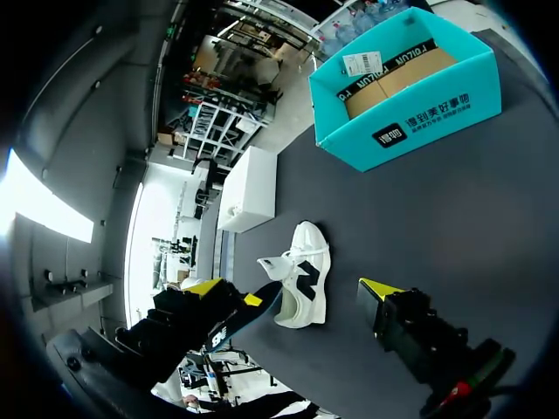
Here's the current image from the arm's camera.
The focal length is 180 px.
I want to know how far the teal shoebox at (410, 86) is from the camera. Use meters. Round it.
Relative to the camera, the teal shoebox at (410, 86) sits at a depth of 0.18 meters.
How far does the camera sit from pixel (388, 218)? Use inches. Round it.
Pixel (388, 218) appears at a camera distance of 14 inches.
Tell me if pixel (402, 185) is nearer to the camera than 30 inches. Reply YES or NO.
YES
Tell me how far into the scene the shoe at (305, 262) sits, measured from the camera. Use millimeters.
The z-distance from the camera to the shoe at (305, 262) is 442 millimeters.
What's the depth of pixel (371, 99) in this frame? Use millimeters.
Measured from the camera, pixel (371, 99) is 411 millimeters away.
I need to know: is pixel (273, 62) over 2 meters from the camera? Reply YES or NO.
YES
